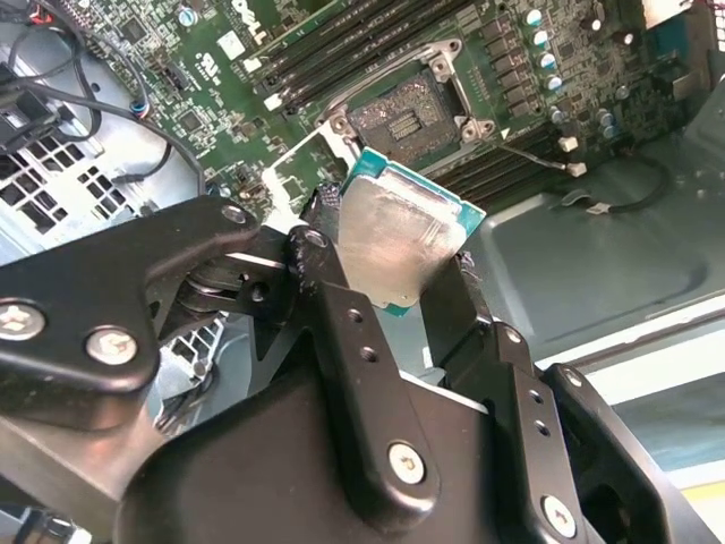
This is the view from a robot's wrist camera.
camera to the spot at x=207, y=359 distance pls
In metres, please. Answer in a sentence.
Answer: From the viewpoint of this photo, the spot at x=207, y=359 is 0.341 m away.
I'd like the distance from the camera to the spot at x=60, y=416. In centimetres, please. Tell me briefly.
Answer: The spot at x=60, y=416 sits 5.6 cm from the camera.
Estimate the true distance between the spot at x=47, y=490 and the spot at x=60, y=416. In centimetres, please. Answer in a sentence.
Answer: The direct distance between the spot at x=47, y=490 and the spot at x=60, y=416 works out to 0.9 cm.
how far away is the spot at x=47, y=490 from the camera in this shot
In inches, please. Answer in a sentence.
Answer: In camera coordinates, the spot at x=47, y=490 has a depth of 2.2 in.
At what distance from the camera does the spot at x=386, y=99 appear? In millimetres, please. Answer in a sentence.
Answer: The z-distance from the camera to the spot at x=386, y=99 is 282 mm.
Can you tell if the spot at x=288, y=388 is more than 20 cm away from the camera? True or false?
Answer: false
